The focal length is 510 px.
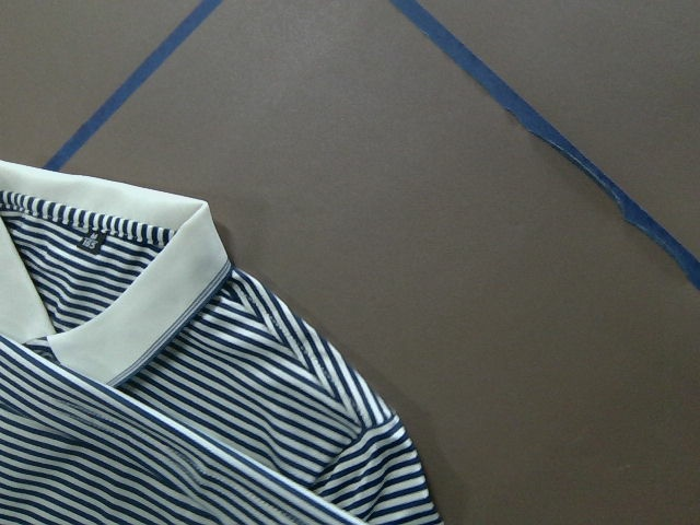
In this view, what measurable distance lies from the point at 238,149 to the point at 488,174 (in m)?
0.142

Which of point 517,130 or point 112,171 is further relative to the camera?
point 112,171

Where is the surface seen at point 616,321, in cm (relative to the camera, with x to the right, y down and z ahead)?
(13.0, 3.0, 24.8)

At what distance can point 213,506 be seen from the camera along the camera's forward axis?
0.250 meters

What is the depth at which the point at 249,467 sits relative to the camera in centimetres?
23.4

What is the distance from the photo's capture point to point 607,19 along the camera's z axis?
0.263 metres

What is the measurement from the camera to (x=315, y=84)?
0.291m

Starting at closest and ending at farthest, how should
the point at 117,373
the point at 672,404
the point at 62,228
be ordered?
the point at 672,404, the point at 117,373, the point at 62,228

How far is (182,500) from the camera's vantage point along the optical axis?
0.849 feet

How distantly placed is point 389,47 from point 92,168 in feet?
0.639

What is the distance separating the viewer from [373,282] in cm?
27.2

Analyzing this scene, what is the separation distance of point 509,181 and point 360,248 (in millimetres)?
86

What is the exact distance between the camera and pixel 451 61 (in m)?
0.277

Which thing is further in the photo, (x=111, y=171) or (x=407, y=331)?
(x=111, y=171)

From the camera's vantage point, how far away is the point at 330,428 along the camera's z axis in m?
0.259

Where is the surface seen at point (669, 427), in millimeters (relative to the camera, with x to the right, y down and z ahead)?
(151, 79, 239)

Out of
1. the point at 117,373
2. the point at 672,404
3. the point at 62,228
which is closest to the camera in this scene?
the point at 672,404

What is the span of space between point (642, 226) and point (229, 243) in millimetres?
218

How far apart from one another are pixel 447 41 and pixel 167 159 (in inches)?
6.92

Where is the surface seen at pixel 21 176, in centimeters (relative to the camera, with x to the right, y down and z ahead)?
(-20.1, -5.1, 30.7)

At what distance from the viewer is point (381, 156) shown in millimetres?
279

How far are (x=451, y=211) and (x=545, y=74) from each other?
0.087 m

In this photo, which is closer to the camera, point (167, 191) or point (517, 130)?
point (517, 130)
